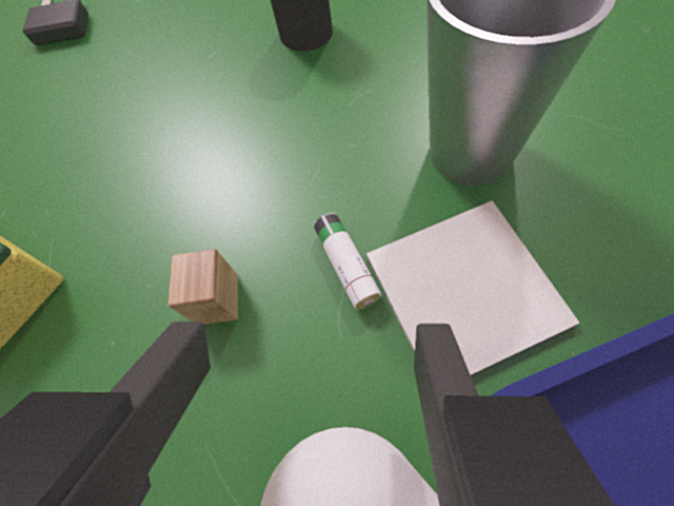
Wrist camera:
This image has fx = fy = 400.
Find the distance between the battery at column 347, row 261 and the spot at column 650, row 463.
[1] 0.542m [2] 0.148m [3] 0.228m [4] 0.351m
2
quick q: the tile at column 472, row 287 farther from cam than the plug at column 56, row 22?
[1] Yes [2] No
2
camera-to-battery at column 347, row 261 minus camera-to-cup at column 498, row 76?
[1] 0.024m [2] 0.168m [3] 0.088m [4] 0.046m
4
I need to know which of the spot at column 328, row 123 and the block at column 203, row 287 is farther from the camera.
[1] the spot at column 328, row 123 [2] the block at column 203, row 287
1
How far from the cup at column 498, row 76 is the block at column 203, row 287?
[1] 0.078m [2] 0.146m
2
